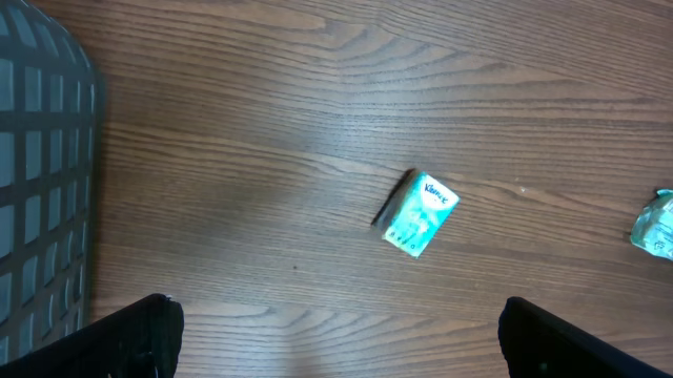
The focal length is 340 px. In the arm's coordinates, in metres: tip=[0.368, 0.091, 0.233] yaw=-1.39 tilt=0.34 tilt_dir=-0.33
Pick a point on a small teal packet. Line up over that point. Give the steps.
Small teal packet: at (416, 210)
Spot straight below the gripper: (294, 184)
Offset right in the picture ≈ 0.114 m
Offset up in the picture ≈ -0.022 m
Picture right, in the arm's axes = (cos(yaw), sin(yaw)) = (cos(-1.39), sin(-1.39)) = (0.180, -0.984)
Picture up, in the arm's axes = (-sin(yaw), cos(yaw)) = (0.984, 0.180)
Move = offset right × picture right + offset up × picture up = 0.114 × (0.180, -0.984) + (-0.022) × (0.984, 0.180) = (-0.001, -0.116) m
Target = tip + move = (0.368, 0.091) + (-0.001, -0.116) = (0.367, -0.025) m
Distance to move = √((-0.001)² + (-0.116)²) = 0.116 m
Lined up already (within 0.02 m)? 0.116 ≥ 0.02, so no
